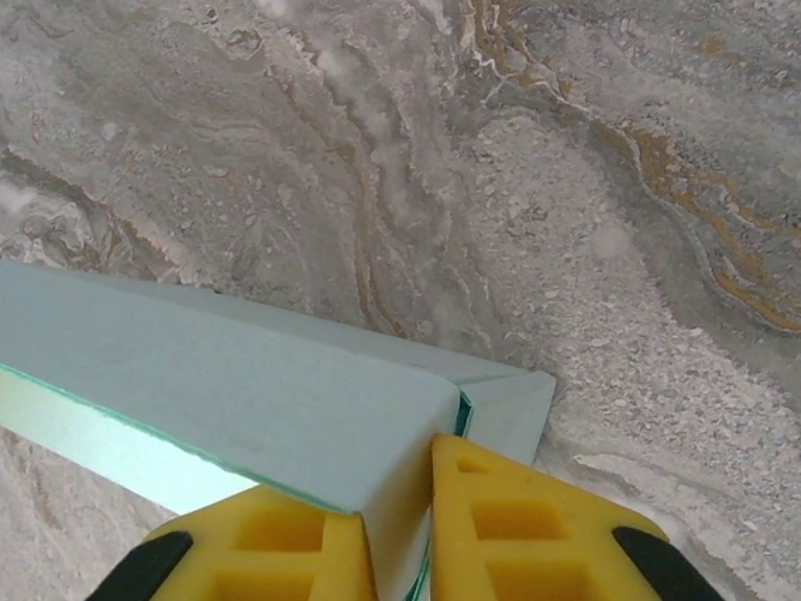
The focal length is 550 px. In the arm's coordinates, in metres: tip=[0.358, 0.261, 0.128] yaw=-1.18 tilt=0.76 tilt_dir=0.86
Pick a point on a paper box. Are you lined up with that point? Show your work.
Paper box: pixel (212, 381)
Spot straight below the gripper: (525, 425)
Offset right in the picture ≈ -0.028 m
Offset up in the picture ≈ 0.016 m
Picture right, in the arm's axes = (cos(yaw), sin(yaw)) = (cos(-1.18), sin(-1.18)) = (0.381, -0.925)
Picture up, in the arm's axes = (-sin(yaw), cos(yaw)) = (0.925, 0.381)
Move = offset right · picture right + offset up · picture up = -0.028 · (0.381, -0.925) + 0.016 · (0.925, 0.381) = (0.004, 0.032) m
Goal = tip + move = (0.358, 0.261) + (0.004, 0.032) = (0.362, 0.293) m
Distance to move = √(0.004² + 0.032²) = 0.032 m
Lined up (within 0.02 m)? 0.032 ≥ 0.02, so no
